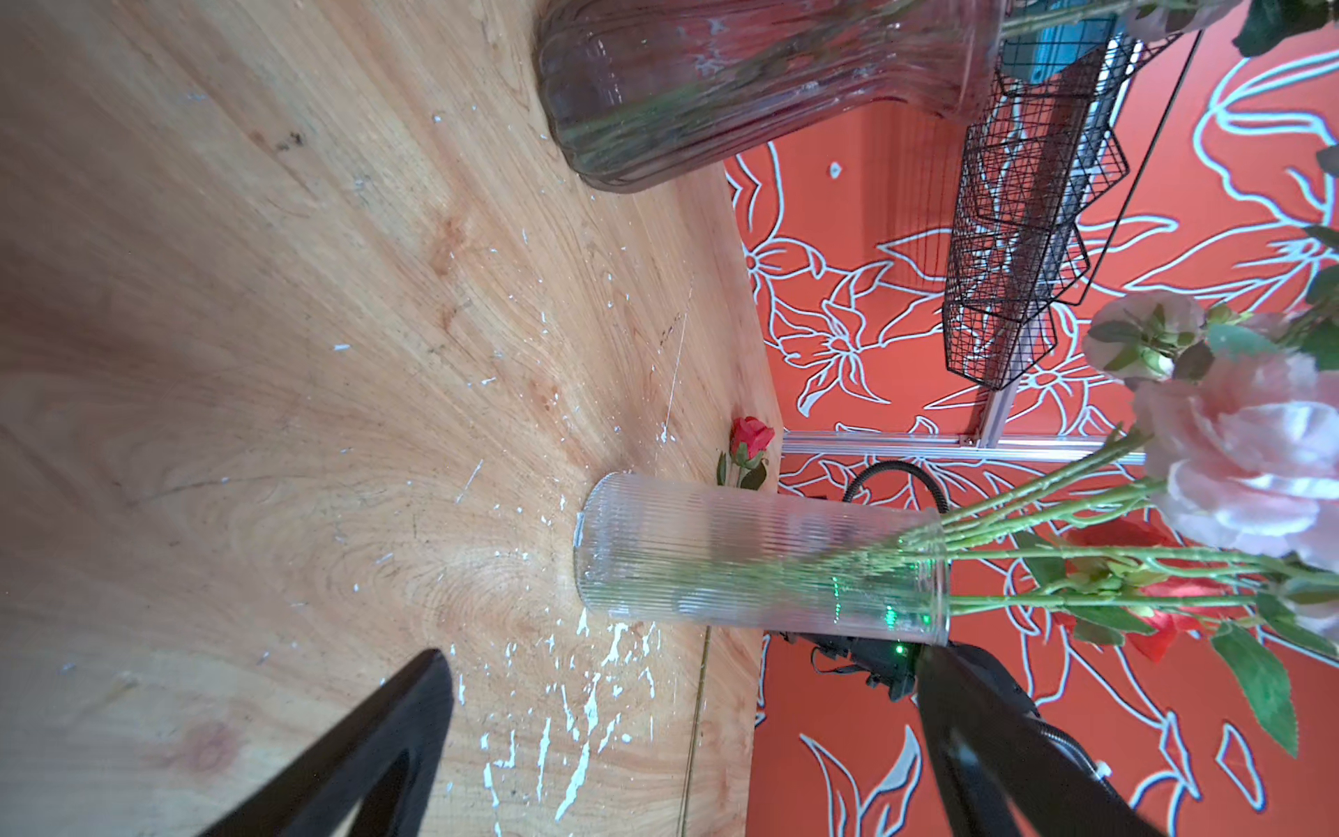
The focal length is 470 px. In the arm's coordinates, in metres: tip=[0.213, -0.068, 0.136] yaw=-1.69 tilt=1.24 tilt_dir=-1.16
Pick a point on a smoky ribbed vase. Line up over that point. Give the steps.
Smoky ribbed vase: pixel (694, 553)
Going straight down, the gripper lands at: (275, 592)
Error right in the picture: about 0.175 m
Error up in the picture: about -0.025 m (measured in the arm's xy plane; from this camera angle, the point appears above the landing spot)
Picture right, in the arm's axes = (cos(yaw), sin(yaw)) = (cos(-1.69), sin(-1.69)) = (-0.119, -0.993)
Picture up, in the arm's axes = (-sin(yaw), cos(yaw)) = (0.993, -0.119)
Move = error right * picture right + error up * picture up = 0.175 * (-0.119, -0.993) + (-0.025) * (0.993, -0.119) = (-0.046, -0.171) m
Goal = tip + move = (0.213, -0.068) + (-0.046, -0.171) = (0.167, -0.239) m
Length of the move = sqrt((-0.046)^2 + (-0.171)^2) = 0.177 m
Lined up to begin with (within 0.02 m)? 0.177 >= 0.02, so no
